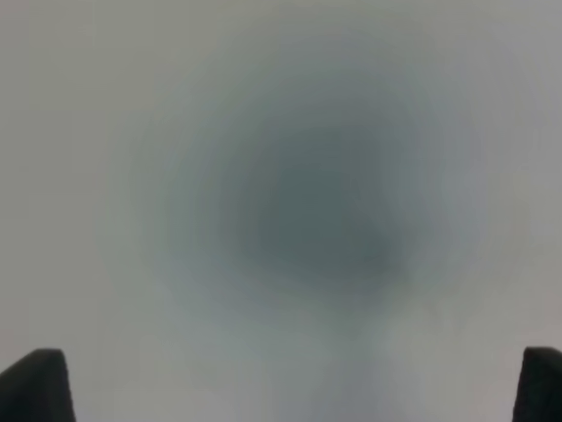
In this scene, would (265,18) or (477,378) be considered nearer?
(477,378)

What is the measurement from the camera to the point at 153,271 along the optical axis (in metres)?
0.403

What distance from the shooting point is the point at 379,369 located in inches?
14.95

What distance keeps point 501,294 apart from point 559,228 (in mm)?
55

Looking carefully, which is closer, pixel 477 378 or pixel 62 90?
pixel 477 378

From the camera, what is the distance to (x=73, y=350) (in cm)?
40.4

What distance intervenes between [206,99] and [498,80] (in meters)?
0.192

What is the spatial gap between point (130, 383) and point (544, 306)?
273mm

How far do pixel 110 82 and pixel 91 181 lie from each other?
70mm

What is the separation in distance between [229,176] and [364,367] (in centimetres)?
15.4

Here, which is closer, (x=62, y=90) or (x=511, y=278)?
(x=511, y=278)

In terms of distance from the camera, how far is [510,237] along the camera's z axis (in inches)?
14.89

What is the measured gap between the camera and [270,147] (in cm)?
40.0

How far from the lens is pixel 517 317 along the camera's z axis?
37.3 centimetres

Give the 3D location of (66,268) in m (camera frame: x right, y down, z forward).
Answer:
(-0.147, 0.039, 0.410)

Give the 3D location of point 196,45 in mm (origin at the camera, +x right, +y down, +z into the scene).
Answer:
(-58, -113, 410)

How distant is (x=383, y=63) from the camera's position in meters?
0.395

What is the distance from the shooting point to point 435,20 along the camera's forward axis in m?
0.393

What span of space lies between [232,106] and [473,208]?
0.173 meters

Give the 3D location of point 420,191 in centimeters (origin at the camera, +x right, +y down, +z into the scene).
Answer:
(9.1, -1.2, 38.7)

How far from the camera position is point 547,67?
1.257 ft
